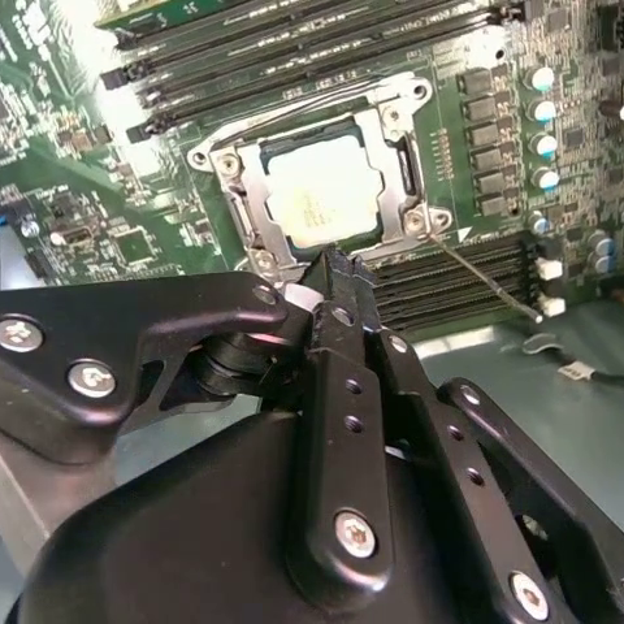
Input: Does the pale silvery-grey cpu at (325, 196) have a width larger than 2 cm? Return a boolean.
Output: True
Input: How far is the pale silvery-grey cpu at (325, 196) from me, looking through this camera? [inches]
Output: 8.6 in
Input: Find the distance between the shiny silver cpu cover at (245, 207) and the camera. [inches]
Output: 8.8 in
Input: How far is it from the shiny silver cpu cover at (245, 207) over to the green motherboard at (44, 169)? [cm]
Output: 8.8 cm
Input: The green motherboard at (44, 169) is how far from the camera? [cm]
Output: 22.2 cm
